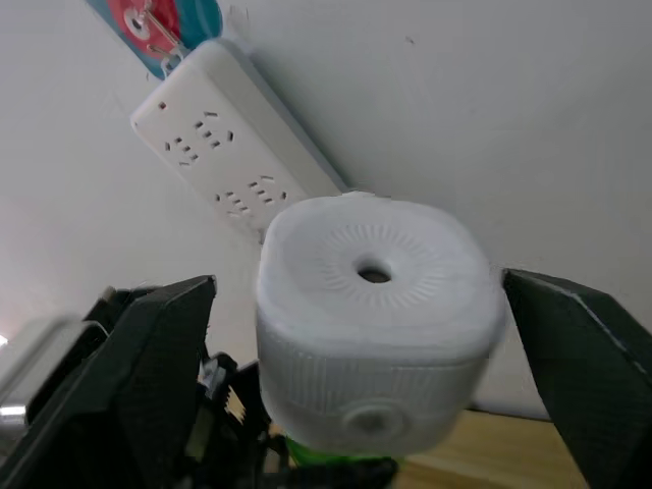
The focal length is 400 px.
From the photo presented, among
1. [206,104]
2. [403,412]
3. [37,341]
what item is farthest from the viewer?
[206,104]

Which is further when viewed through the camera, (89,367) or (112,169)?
(112,169)

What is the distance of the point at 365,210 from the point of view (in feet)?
0.351

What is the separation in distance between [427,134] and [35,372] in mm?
182

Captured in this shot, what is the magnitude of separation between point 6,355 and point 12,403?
22mm

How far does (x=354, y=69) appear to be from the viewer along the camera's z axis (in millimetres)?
187

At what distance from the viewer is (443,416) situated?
3.27 inches

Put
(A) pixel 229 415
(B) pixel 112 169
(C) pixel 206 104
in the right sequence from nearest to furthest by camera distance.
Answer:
(A) pixel 229 415
(C) pixel 206 104
(B) pixel 112 169

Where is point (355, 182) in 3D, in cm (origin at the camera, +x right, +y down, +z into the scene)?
(1.7, -3.6, 23.6)

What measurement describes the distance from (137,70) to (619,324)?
271 mm

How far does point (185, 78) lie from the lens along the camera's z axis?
18.9 cm

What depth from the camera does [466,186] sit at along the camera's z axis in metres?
0.204

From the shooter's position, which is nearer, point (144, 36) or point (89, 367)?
point (89, 367)

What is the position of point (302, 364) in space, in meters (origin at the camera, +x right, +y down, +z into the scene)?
(-0.005, 0.023, 0.077)

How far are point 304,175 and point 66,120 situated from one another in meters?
0.235

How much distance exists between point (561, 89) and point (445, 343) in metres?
0.133

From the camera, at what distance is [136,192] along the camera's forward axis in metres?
0.347

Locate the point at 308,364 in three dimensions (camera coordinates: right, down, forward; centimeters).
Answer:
(-0.4, 2.3, 7.7)

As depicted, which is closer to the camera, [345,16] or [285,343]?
[285,343]

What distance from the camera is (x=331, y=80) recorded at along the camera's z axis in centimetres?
19.7

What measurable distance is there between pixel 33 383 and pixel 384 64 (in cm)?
17.8

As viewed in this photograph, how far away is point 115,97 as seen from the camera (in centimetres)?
26.9

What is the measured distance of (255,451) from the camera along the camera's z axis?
15.9 cm
